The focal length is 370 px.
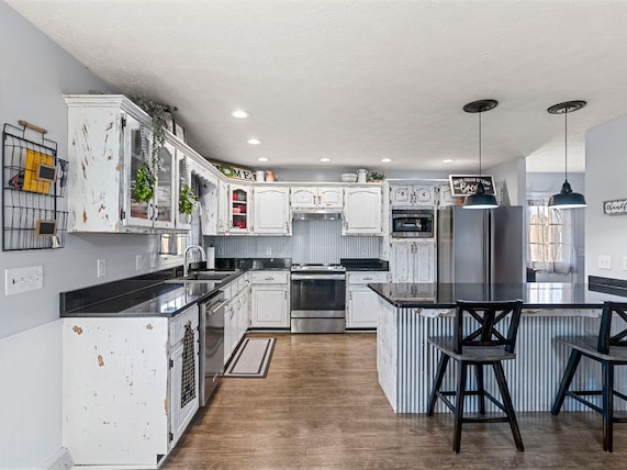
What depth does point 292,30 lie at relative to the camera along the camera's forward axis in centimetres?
187

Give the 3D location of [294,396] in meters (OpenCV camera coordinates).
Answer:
(-0.16, 1.34, 3.04)

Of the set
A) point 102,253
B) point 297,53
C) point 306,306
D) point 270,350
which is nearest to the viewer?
point 297,53

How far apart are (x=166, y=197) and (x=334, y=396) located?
2084mm

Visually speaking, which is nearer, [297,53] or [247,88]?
[297,53]

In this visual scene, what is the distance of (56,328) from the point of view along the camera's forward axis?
202cm

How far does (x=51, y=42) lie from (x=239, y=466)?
8.50 ft

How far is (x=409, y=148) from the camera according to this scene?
173 inches

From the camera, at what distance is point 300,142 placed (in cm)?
406

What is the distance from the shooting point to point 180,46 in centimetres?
203

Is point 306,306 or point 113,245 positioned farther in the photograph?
point 306,306

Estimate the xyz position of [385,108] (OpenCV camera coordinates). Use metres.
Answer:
(0.59, -1.03, 3.01)

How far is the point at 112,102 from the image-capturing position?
6.94 feet

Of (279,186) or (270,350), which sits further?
(279,186)

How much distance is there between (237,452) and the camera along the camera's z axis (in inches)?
89.5

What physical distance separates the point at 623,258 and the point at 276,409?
3.23m

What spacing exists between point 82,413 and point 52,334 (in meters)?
0.48

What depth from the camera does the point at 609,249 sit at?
134 inches

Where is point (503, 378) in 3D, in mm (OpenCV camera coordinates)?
(1218, 919, 2382)

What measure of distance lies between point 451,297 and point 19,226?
2.66 m

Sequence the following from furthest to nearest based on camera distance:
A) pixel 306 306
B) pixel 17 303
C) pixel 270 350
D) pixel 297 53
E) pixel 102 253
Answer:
1. pixel 306 306
2. pixel 270 350
3. pixel 102 253
4. pixel 297 53
5. pixel 17 303

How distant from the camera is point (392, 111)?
3.09m

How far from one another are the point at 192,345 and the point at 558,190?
6.17m
